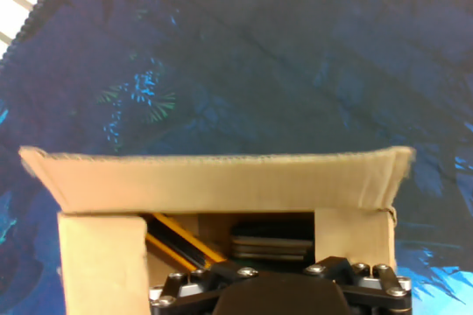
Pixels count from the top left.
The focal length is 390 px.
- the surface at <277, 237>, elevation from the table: 25 mm
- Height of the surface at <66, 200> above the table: 174 mm
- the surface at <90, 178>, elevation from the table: 183 mm
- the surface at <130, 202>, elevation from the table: 172 mm
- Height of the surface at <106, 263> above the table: 142 mm
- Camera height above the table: 389 mm
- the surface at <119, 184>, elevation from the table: 179 mm
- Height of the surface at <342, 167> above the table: 176 mm
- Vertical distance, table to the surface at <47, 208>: 0 mm
